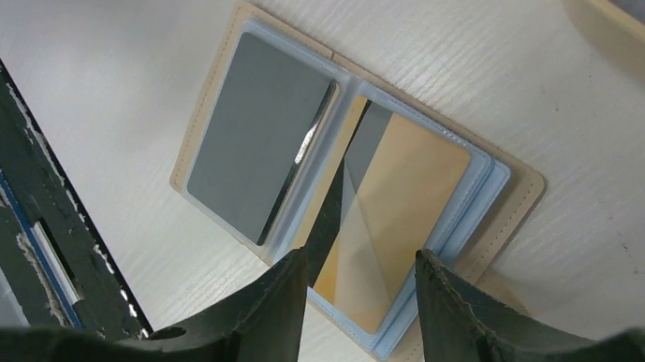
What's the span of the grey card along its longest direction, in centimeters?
8.5
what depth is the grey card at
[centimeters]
18.4
